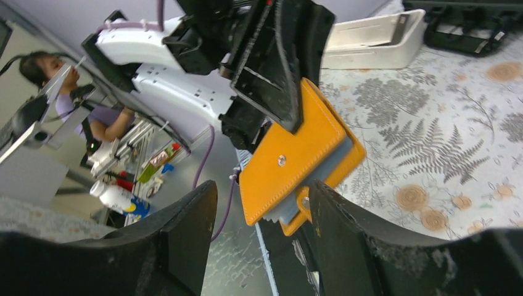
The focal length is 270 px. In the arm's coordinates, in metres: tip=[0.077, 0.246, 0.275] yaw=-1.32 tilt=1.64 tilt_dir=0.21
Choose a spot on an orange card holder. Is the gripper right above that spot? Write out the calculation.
Orange card holder: pixel (306, 156)
Going straight down, the gripper lands: below the image
Gap right in the image ≈ 0.015 m
Gap up in the image ≈ 0.032 m
Image right, in the arm's axes = (cos(yaw), sin(yaw)) = (cos(-1.32), sin(-1.32)) = (0.248, -0.969)
Image up, in the arm's axes = (-sin(yaw), cos(yaw)) = (0.969, 0.248)
Move = gap right × image right + gap up × image up = 0.015 × (0.248, -0.969) + 0.032 × (0.969, 0.248) = (0.035, -0.007) m
Target = tip + move = (0.077, 0.246) + (0.035, -0.007) = (0.112, 0.239) m
Distance to move = √(0.035² + (-0.007)²) = 0.036 m
Lined up (within 0.02 m)? 0.036 ≥ 0.02, so no
